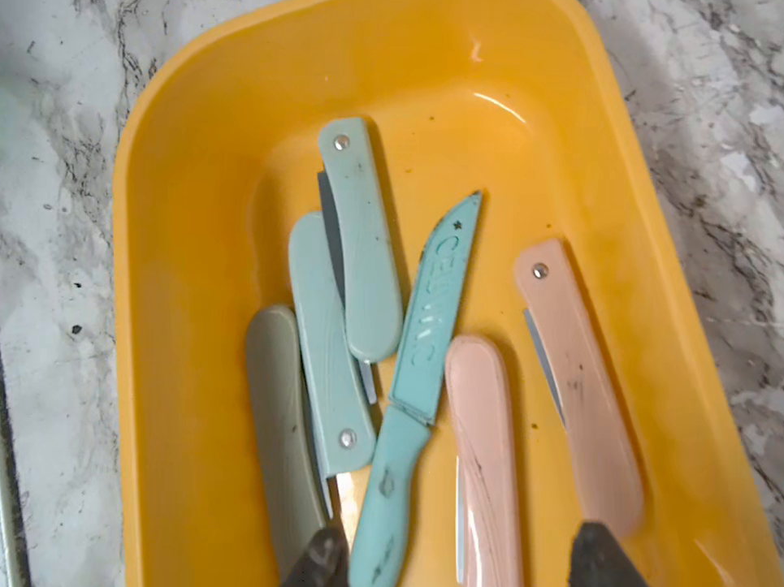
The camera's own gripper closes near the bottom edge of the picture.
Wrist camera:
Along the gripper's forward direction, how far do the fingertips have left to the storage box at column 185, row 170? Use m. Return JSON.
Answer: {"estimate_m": 0.135}
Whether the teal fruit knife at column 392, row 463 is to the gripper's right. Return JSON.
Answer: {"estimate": false}
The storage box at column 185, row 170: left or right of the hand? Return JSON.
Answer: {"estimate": "left"}
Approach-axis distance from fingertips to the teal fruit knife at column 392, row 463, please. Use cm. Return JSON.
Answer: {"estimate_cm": 8.2}
